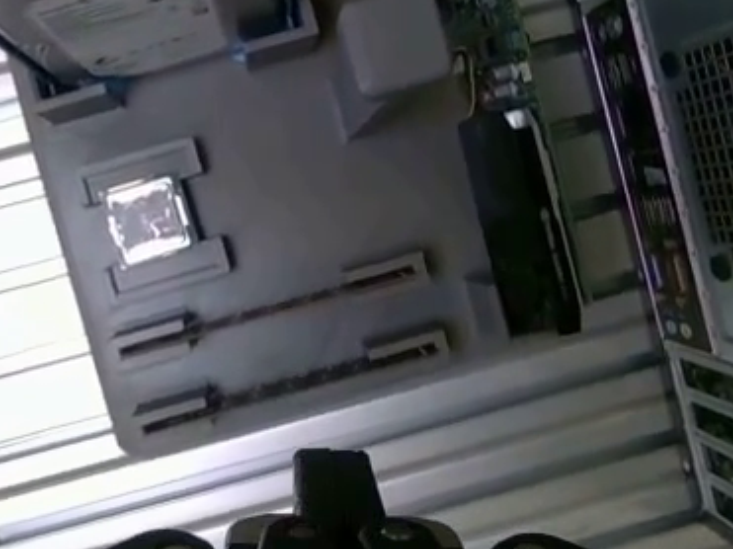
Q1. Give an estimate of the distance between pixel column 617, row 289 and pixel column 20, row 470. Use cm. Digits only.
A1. 30.1

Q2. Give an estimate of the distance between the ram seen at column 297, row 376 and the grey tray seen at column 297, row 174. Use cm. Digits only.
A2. 9.4

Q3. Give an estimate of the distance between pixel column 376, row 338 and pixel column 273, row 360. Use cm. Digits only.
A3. 4.9

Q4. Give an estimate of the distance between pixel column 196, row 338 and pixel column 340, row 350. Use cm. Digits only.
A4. 6.8

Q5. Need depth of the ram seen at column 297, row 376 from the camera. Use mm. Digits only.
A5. 369

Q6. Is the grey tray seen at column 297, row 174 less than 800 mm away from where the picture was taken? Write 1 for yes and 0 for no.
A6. 1

